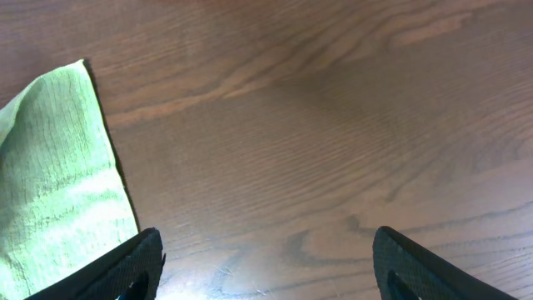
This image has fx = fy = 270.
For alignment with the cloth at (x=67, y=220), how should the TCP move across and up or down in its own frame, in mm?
Left by 231 mm; down by 135 mm

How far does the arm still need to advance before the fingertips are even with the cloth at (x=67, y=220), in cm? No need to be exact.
18 cm

